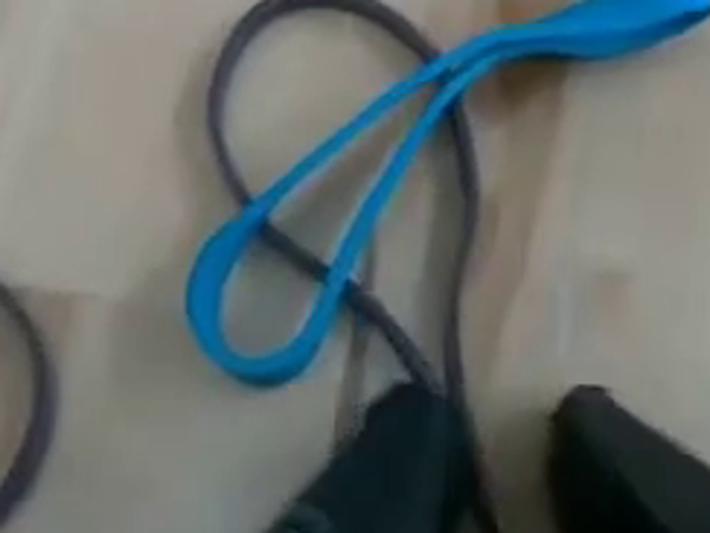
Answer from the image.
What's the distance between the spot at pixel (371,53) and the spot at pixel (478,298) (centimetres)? Approx. 3.3 centimetres.
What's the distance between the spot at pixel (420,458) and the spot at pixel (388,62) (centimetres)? Approx. 5.0 centimetres.
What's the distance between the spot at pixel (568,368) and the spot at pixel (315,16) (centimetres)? Approx. 5.2 centimetres.
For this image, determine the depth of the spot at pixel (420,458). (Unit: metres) Approx. 0.085 metres.
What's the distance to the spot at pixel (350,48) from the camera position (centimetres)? Approx. 11.4 centimetres.
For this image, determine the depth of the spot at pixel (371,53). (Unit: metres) Approx. 0.114 metres.
